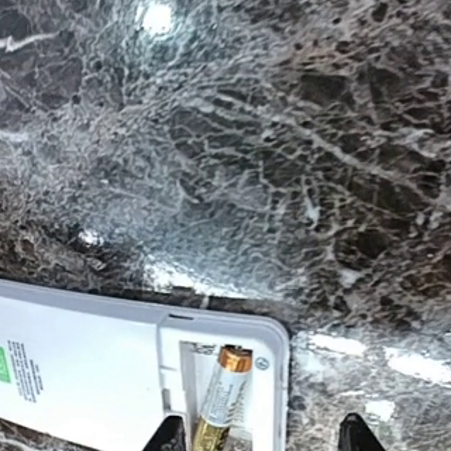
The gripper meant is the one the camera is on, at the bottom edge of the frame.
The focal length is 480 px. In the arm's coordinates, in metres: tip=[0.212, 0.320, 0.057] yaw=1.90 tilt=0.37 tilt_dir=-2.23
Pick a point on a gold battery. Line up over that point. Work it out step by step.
Gold battery: pixel (234, 360)
Going straight down, the gripper lands at: (291, 354)
Gap right in the image: about -0.015 m
Gap up in the image: about 0.001 m
Image right, in the arm's axes = (cos(yaw), sin(yaw)) = (cos(1.90), sin(1.90)) = (-0.323, 0.946)
Image up, in the arm's axes = (-sin(yaw), cos(yaw)) = (-0.946, -0.323)
Move = gap right * image right + gap up * image up = -0.015 * (-0.323, 0.946) + 0.001 * (-0.946, -0.323) = (0.004, -0.015) m
Target = tip + move = (0.212, 0.320) + (0.004, -0.015) = (0.216, 0.305) m
Distance to move = sqrt(0.004^2 + (-0.015)^2) = 0.016 m
Lined up before the move (within 0.02 m)? 0.016 < 0.02, so yes
